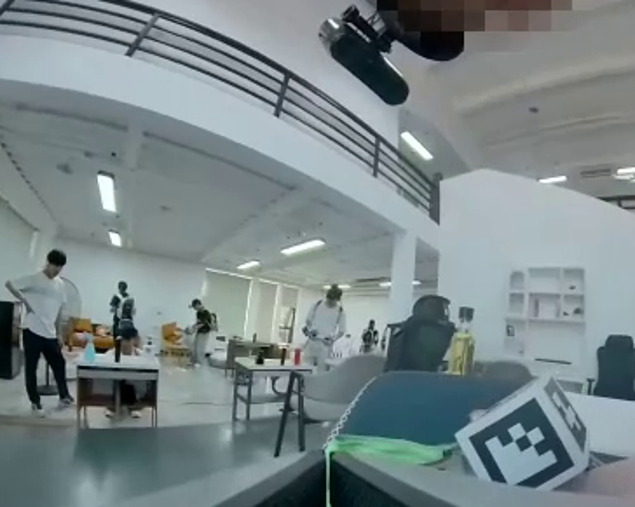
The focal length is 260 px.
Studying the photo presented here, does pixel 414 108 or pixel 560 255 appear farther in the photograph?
pixel 414 108

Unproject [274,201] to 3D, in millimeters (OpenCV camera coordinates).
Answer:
(-584, -732, 3697)

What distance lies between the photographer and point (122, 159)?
2.741 meters

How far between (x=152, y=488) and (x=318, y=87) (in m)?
4.095

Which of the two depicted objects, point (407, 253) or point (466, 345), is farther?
point (407, 253)

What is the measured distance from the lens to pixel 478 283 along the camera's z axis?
3329 millimetres

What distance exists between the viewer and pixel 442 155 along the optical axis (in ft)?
18.124

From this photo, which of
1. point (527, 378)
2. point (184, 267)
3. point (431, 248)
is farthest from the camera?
point (184, 267)

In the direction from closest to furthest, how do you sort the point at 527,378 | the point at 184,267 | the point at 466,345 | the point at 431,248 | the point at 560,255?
the point at 466,345
the point at 527,378
the point at 560,255
the point at 431,248
the point at 184,267

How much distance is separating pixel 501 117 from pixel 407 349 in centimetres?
613.6

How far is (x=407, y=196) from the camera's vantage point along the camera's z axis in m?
4.222

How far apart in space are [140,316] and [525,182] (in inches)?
295.04

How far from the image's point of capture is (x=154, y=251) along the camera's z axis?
5.356 metres

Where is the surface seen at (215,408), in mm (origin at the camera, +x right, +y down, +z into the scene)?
(-1251, 1794, 2633)

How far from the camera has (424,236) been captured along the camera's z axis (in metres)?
3.849

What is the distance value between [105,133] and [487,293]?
15.951 feet

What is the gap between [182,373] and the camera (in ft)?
13.518

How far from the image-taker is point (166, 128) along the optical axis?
80.06 inches

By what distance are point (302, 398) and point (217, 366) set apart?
4.747 meters

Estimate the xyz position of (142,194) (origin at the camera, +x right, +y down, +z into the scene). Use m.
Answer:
(-2.572, -0.991, 3.602)

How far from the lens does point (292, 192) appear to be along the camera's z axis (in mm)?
3335

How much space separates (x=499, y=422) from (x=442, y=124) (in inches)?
229.32

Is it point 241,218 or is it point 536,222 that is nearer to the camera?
point 536,222
